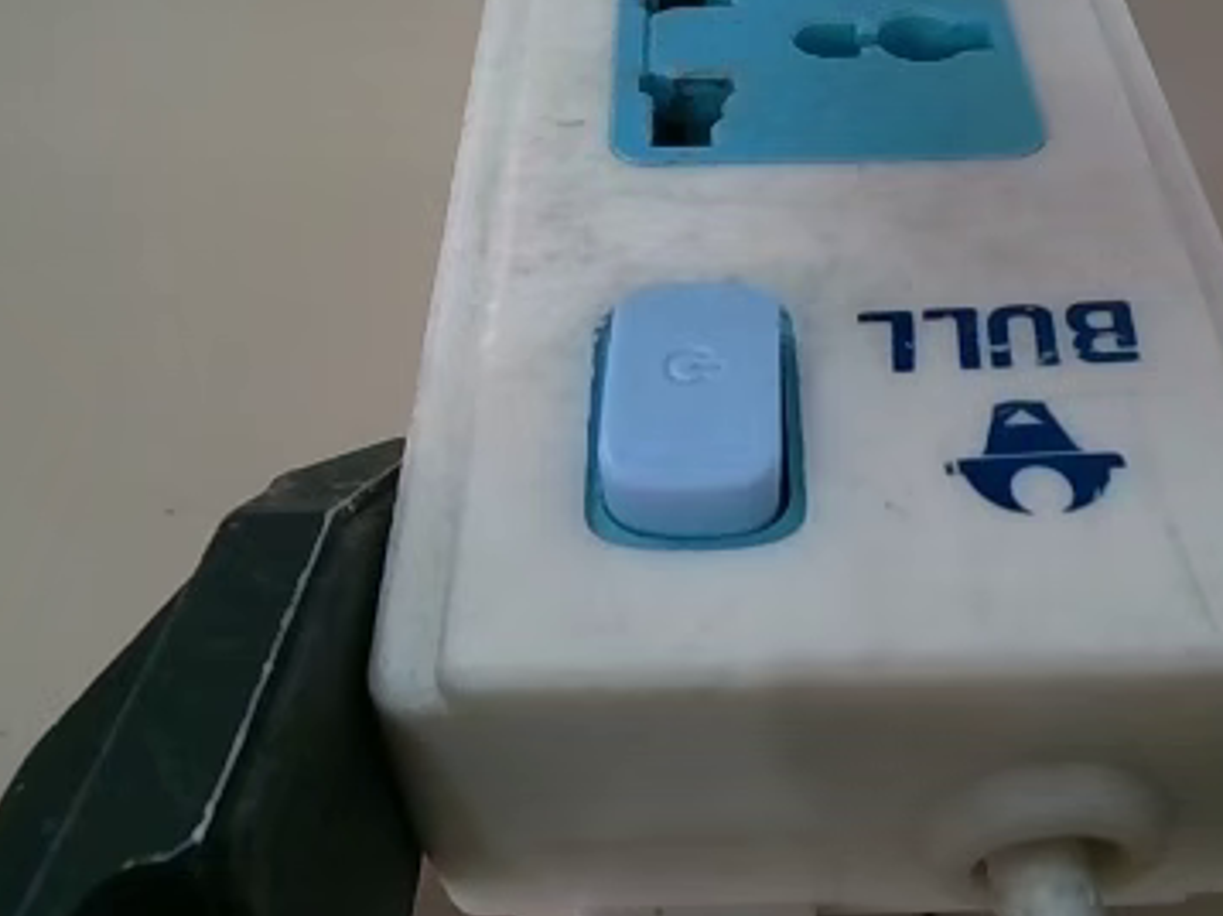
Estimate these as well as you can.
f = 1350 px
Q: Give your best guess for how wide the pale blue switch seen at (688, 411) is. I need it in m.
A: 0.011 meters
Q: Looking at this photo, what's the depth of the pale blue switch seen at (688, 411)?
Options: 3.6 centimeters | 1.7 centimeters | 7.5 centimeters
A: 7.5 centimeters
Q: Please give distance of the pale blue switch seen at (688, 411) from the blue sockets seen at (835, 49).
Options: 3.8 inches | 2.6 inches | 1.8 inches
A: 1.8 inches
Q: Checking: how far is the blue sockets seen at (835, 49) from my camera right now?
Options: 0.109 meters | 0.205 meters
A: 0.109 meters
